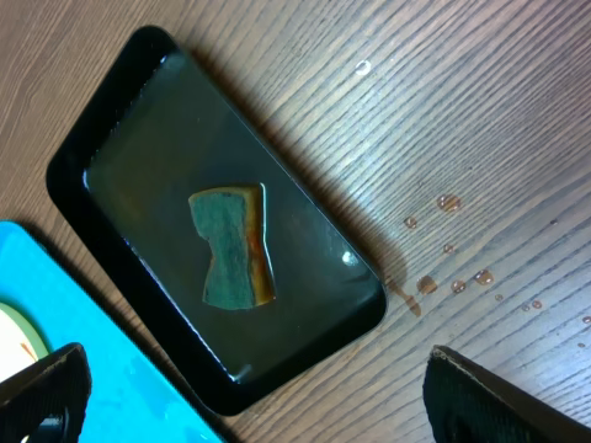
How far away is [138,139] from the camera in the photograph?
339 millimetres

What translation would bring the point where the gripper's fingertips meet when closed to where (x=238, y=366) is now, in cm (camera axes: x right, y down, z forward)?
(-4.1, 9.3, 25.6)

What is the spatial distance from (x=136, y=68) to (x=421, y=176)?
0.234 m

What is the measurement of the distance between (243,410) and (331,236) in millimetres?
158

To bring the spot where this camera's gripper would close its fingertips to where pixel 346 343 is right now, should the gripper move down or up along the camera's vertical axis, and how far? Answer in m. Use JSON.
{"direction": "down", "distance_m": 0.050}

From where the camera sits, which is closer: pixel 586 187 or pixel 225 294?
pixel 586 187

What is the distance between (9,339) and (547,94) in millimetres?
578

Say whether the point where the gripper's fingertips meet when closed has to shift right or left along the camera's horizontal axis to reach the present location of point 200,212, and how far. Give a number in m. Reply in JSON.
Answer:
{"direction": "left", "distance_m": 0.064}

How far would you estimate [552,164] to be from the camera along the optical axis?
9.87 inches

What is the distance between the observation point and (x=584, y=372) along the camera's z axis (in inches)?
10.51

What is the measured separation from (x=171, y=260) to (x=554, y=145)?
294 mm

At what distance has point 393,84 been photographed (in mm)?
270

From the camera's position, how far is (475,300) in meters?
0.279

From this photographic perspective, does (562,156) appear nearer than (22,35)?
Yes

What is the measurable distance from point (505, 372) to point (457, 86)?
0.191 m

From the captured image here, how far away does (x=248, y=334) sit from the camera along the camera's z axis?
1.116 ft

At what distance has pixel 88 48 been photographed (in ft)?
1.128

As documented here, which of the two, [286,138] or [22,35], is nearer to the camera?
[286,138]

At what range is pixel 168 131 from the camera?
0.327 metres

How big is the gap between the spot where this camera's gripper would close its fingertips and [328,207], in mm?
213

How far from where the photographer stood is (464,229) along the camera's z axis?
0.273m

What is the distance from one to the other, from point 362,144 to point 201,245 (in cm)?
15.7

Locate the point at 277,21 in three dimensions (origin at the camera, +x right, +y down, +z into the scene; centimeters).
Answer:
(-1.3, -14.4, 28.6)

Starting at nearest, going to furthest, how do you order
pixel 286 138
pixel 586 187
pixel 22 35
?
pixel 586 187 → pixel 286 138 → pixel 22 35

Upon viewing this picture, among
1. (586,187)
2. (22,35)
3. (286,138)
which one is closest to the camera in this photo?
(586,187)

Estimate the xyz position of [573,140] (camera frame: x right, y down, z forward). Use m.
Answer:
(0.159, -0.047, 0.246)

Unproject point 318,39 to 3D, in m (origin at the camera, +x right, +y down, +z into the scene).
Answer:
(0.015, -0.126, 0.280)
